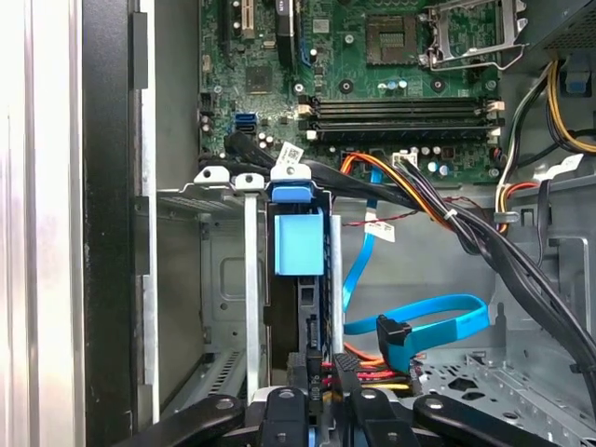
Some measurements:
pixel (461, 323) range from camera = 16 cm
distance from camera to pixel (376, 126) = 28 cm
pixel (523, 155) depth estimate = 31 cm
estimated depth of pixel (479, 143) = 30 cm
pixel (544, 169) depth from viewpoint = 30 cm
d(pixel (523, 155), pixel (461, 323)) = 21 cm
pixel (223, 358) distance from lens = 28 cm
